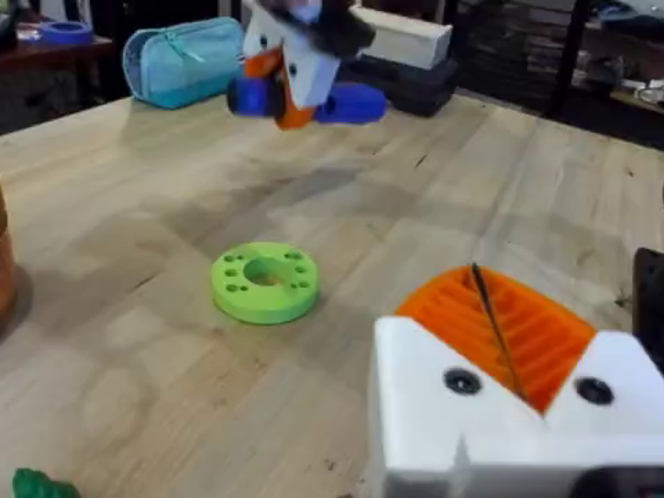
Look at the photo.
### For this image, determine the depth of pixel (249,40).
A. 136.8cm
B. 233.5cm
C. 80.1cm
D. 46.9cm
D

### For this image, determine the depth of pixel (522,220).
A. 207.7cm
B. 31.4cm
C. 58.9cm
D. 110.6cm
C

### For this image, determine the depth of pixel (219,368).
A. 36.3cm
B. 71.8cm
A

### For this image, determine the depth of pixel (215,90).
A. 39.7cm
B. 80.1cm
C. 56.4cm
B

